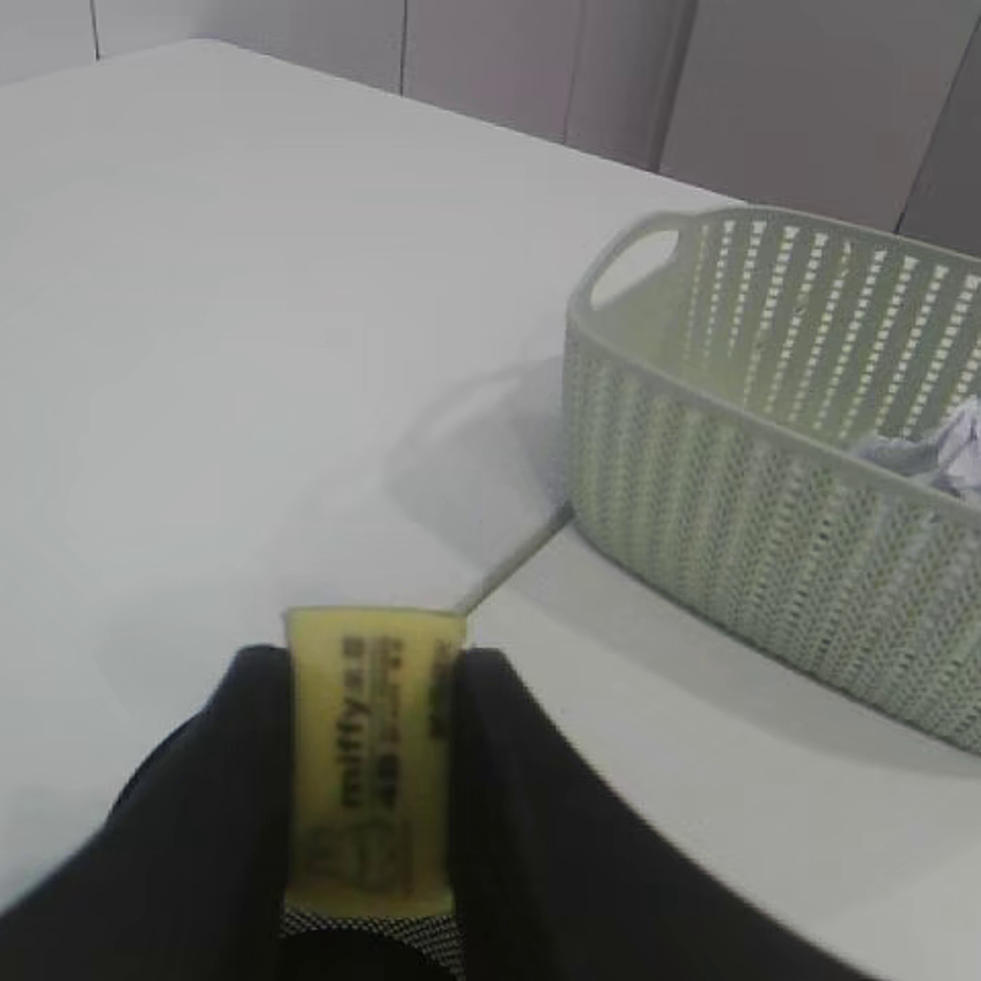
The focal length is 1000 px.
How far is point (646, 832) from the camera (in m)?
0.08
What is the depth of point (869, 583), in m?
0.29
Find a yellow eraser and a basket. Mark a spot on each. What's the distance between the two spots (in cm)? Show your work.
Yellow eraser: at (372, 669), depth ≈ 10.9 cm
Basket: at (789, 336), depth ≈ 43.0 cm
Difference across the image ≈ 19.8 cm
Depth difference = 43.0 - 10.9 = 32.1 cm
Distance = √(difference across the image² + depth difference²) = √(19.8² + 32.1²) = 37.7 cm
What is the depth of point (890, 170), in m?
1.62
